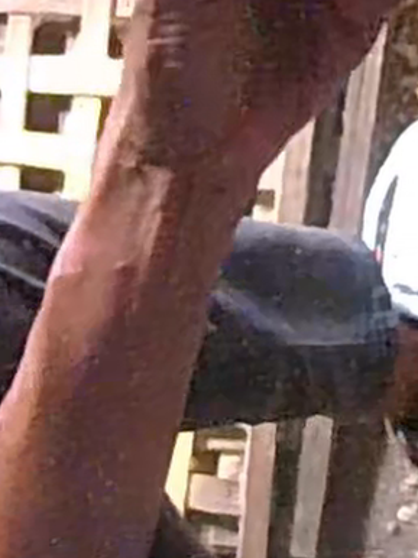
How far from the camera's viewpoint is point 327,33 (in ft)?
1.203

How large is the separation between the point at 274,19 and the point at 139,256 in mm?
95

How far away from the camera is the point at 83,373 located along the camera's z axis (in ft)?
1.280

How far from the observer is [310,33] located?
1.197 feet

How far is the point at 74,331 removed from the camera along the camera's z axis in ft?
1.283

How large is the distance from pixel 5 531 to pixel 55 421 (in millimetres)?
47

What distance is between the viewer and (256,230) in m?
0.678

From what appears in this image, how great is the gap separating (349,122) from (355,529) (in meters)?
0.346

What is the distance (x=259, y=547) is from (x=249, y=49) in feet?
1.945

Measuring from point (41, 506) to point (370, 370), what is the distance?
1.222 ft

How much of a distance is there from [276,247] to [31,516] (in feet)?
1.086

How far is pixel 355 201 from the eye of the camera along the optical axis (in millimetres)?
866

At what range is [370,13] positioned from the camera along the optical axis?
366 mm

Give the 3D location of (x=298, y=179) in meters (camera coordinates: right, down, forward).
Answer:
(0.075, -0.081, 0.872)

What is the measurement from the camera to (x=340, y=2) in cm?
36.1

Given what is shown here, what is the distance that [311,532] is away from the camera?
2.857 feet

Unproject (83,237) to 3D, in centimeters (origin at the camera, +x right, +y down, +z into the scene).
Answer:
(-4.5, -1.4, 39.1)

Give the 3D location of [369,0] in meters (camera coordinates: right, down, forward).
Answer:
(0.055, -0.094, 0.364)
